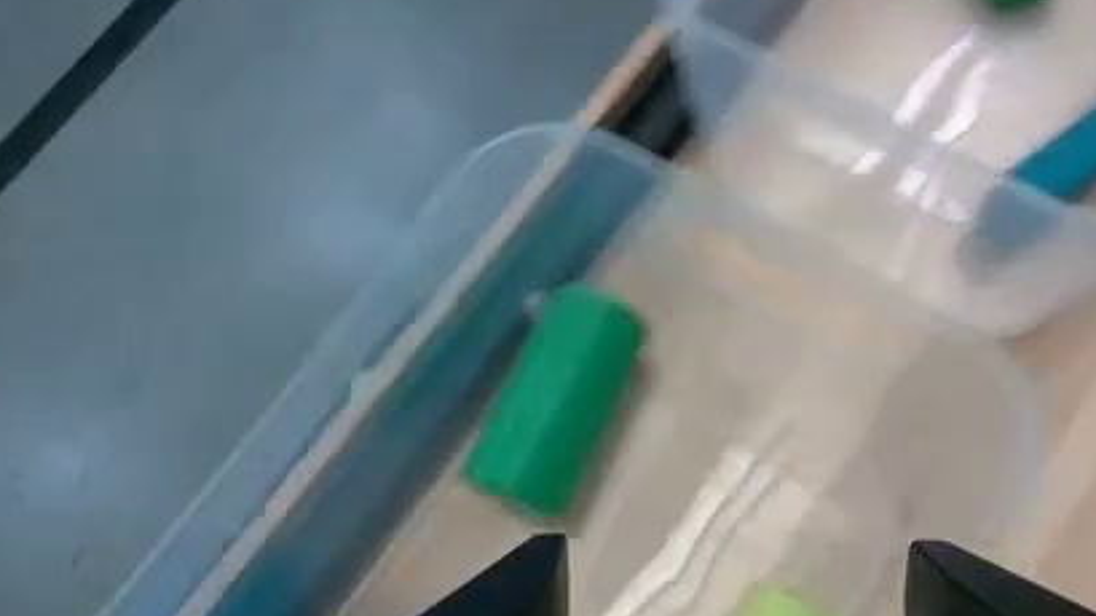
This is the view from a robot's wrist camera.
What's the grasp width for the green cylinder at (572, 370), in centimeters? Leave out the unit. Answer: 3.1
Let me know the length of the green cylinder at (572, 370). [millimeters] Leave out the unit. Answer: 62
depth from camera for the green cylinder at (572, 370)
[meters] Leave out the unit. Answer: 0.237
